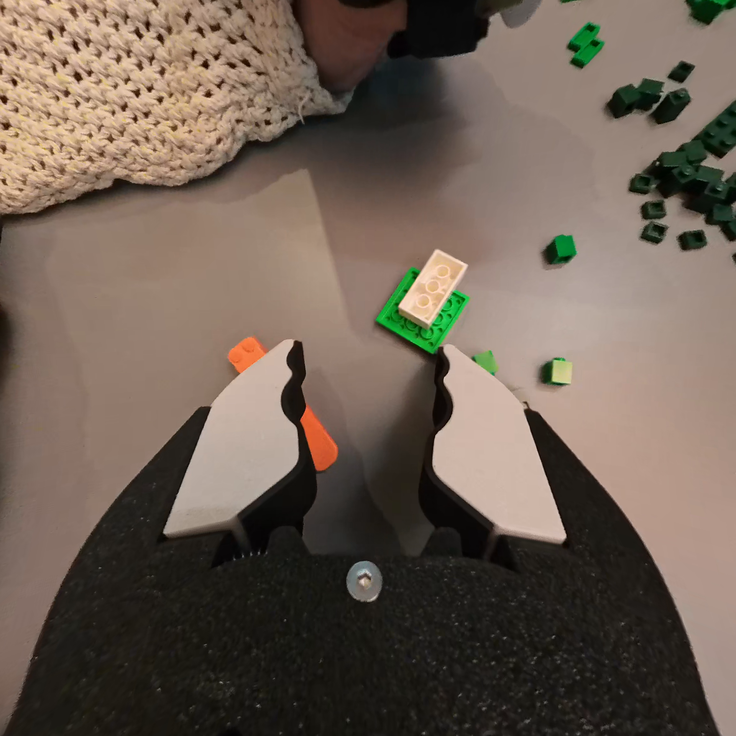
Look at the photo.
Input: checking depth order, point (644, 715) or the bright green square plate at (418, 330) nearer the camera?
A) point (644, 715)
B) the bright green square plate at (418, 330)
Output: A
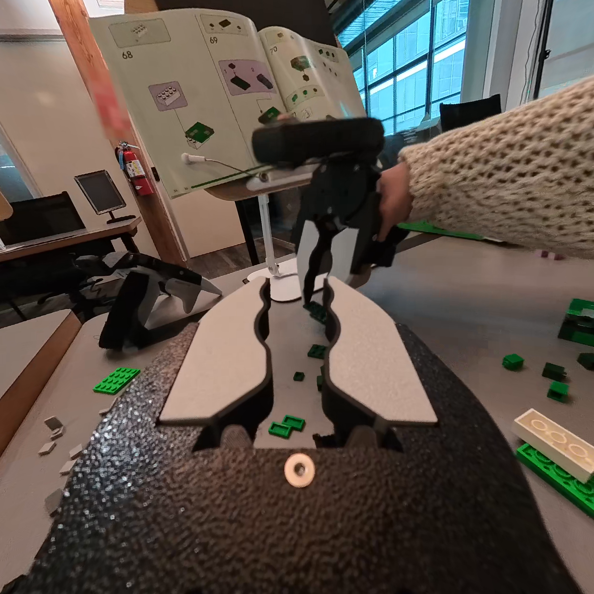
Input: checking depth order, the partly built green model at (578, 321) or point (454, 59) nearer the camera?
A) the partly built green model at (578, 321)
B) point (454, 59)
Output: A
